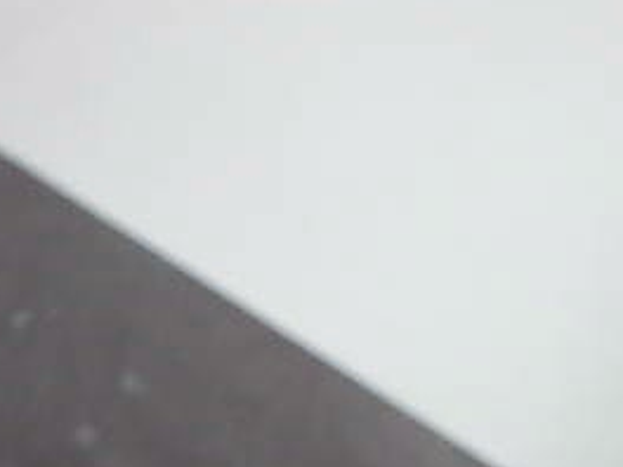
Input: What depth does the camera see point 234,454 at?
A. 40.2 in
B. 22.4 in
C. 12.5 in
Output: B. 22.4 in
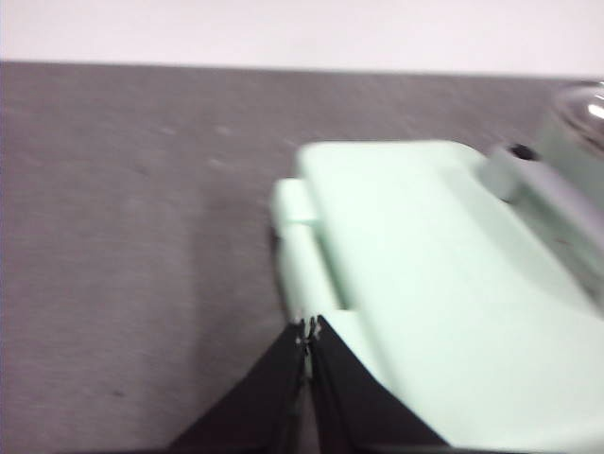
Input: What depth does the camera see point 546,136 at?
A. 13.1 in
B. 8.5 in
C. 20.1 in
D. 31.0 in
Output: A. 13.1 in
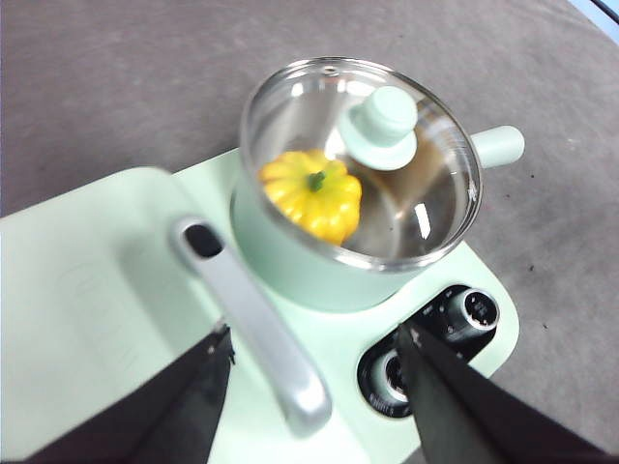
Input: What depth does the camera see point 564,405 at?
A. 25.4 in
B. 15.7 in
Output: B. 15.7 in
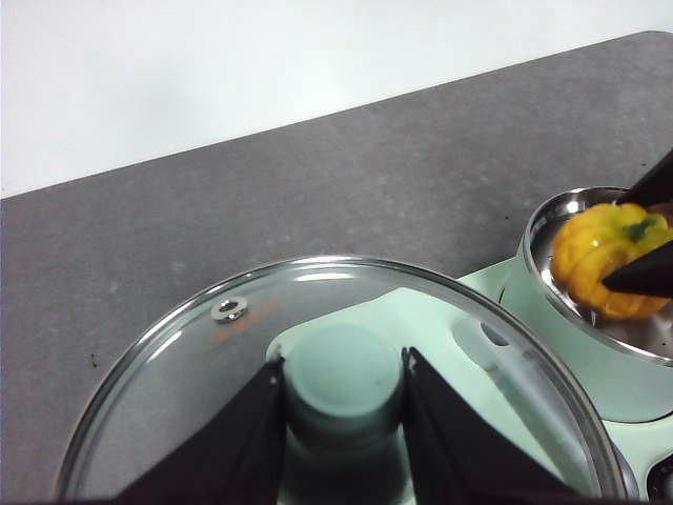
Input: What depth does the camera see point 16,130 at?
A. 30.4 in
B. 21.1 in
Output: B. 21.1 in
